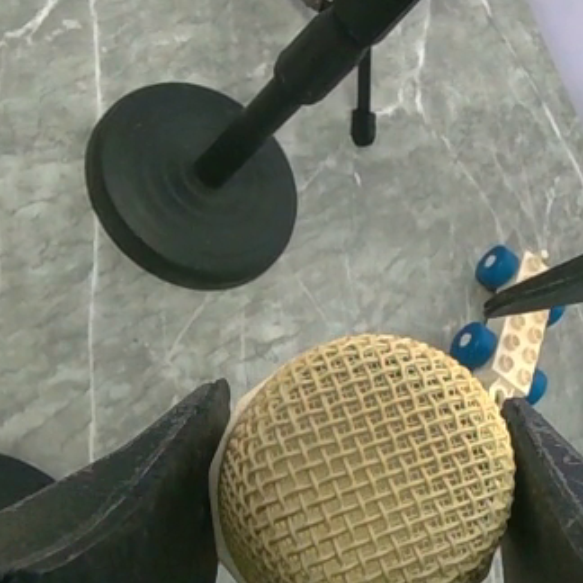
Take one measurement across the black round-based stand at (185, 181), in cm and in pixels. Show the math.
Physical size ≈ 10.7 cm
Edges: (111, 107), (269, 265)
Apparent size = sqrt((269 - 111)^2 + (265 - 107)^2) = 223 px
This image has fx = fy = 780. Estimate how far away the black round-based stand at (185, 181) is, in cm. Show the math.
Distance = focal length * physical size / apparent size = 780 * 10.7 / 223 = 37.4 cm
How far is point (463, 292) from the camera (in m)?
0.504
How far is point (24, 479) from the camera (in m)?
0.306
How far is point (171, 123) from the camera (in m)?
0.386
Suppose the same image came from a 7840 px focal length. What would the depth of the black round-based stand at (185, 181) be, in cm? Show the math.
Distance = focal length * physical size / apparent size = 7840 * 10.7 / 223 = 376.2 cm
